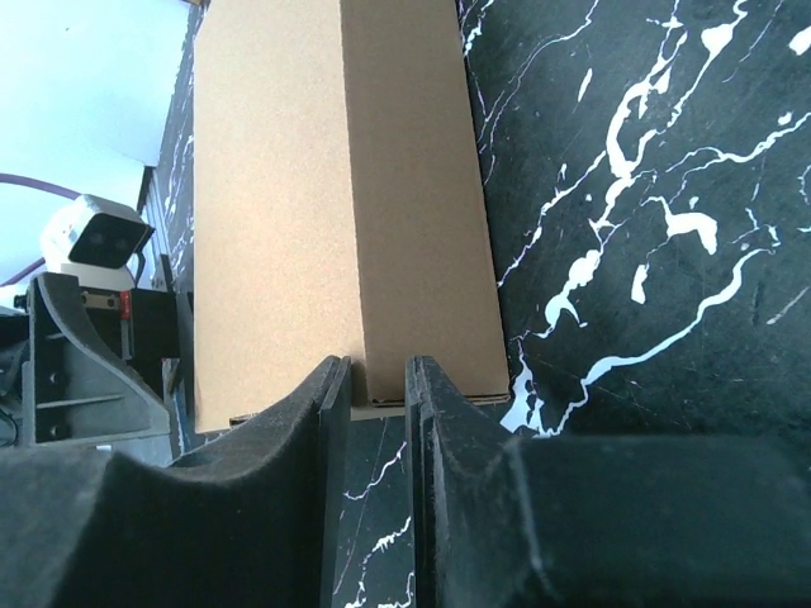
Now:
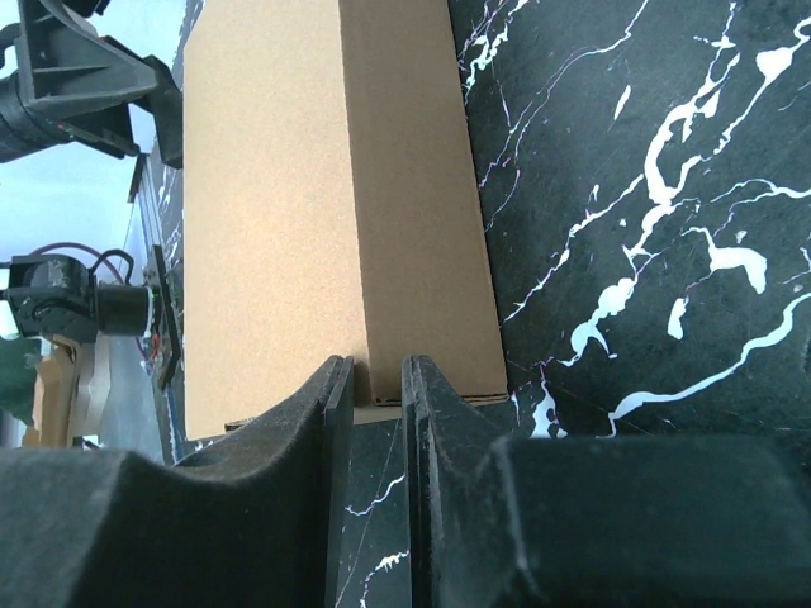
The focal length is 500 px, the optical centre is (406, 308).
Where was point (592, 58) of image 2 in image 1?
[557, 46]
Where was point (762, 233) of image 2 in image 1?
[711, 198]
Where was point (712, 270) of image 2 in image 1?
[669, 236]
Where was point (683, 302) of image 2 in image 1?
[644, 268]
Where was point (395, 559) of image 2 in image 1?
[391, 539]
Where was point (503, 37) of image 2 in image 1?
[477, 31]
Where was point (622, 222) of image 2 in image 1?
[588, 197]
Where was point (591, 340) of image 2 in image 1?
[563, 311]
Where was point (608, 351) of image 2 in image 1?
[579, 320]
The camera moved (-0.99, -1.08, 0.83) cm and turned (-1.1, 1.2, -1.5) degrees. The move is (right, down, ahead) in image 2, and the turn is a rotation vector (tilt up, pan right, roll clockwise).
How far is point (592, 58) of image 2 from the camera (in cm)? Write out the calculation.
In image 1: (557, 46)
Lens distortion: small
With the camera's turn undone = (557, 46) rotated by (1.1, -1.2, 1.5) degrees = (554, 39)
Shift in x = 554 - 592 = -38 px
Pixels from centre = 554 - 406 = 148 px
Depth = (focal length × move right - pixels from centre × move ahead) / shift = (500 × (-0.99) - 148 × 0.83) / (-38) = (-495 - 122.84) / (-38) = -617.84 / (-38) = 16.3 cm
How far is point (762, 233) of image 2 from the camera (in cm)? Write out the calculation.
In image 1: (711, 198)
Lens distortion: small
With the camera's turn undone = (711, 198) rotated by (1.1, -1.2, 1.5) degrees = (701, 197)
Shift in x = 701 - 762 = -61 px
Pixels from centre = 701 - 406 = 295 px
Depth = (focal length × move right - pixels from centre × move ahead) / shift = (500 × (-0.99) - 295 × 0.83) / (-61) = (-495 - 244.85) / (-61) = -739.85 / (-61) = 12.1 cm
